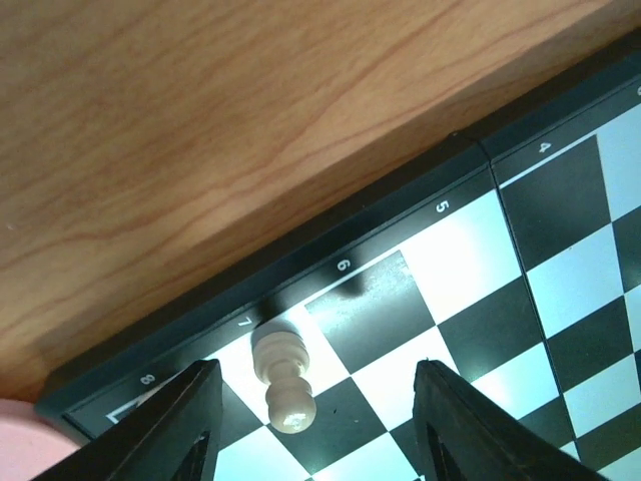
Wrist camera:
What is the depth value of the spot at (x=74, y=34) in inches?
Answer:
3.5
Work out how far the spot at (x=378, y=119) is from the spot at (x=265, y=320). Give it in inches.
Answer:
2.6
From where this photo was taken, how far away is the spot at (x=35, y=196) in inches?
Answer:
3.9
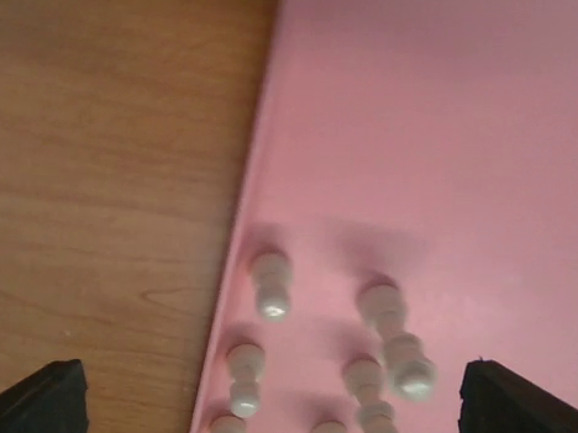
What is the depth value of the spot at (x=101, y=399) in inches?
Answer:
7.9
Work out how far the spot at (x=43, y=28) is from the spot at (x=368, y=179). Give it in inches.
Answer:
4.5
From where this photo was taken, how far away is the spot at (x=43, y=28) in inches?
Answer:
5.8
